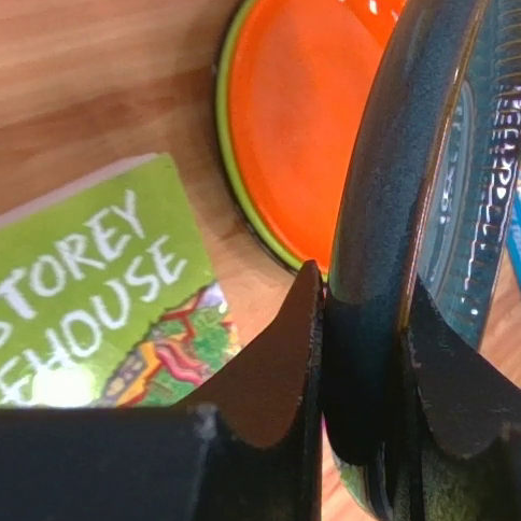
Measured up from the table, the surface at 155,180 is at 3.1cm.
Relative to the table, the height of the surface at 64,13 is 0.0cm.
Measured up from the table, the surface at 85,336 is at 2.7cm.
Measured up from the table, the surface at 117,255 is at 2.9cm.
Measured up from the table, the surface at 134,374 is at 2.6cm.
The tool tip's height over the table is 15.1cm.
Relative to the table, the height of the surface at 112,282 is 2.8cm.
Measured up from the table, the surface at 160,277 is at 2.9cm.
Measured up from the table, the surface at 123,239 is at 2.9cm.
